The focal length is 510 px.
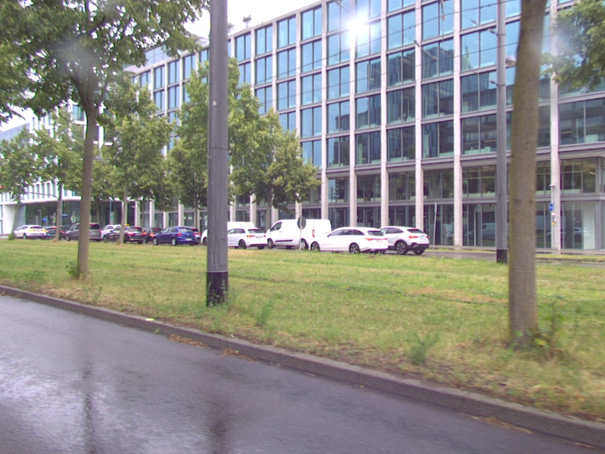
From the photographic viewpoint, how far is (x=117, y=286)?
32.2ft

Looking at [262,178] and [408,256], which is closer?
[408,256]

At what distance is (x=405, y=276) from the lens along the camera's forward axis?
38.8 feet

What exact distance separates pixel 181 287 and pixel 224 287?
0.84m

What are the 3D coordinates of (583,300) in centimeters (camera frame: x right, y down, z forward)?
(448, 114, 799)

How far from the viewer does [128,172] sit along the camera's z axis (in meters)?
32.5

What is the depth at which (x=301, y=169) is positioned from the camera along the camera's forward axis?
41060mm

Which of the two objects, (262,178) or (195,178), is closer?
(262,178)

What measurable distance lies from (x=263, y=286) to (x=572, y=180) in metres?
36.5

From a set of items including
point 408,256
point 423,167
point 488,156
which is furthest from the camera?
point 423,167

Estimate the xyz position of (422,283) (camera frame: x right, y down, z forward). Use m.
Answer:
(2.48, 1.13, 10.51)

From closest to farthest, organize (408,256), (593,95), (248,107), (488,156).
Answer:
(408,256) → (248,107) → (593,95) → (488,156)

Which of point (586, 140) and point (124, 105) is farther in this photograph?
point (586, 140)

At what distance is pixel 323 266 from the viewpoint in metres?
15.0

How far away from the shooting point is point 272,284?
1080 cm

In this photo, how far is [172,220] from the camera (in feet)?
257

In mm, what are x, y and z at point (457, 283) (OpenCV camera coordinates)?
(3169, 1121, 10336)

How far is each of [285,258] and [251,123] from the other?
867 centimetres

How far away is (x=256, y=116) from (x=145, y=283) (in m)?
17.0

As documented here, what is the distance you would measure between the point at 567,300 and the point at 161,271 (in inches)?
394

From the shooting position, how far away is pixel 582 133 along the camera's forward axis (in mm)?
35696

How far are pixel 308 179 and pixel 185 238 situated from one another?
10.5 metres

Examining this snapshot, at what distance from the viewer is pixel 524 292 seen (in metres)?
8.86
